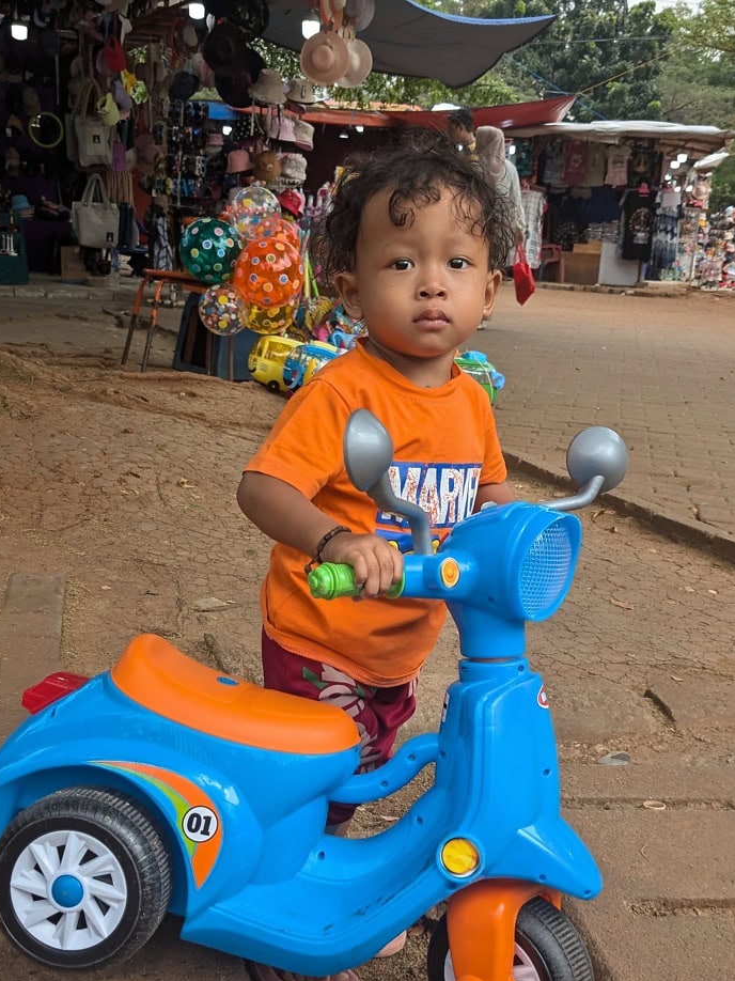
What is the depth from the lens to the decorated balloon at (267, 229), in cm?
666.4
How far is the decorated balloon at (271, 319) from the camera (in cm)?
669.5
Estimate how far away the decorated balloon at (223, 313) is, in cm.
660.5
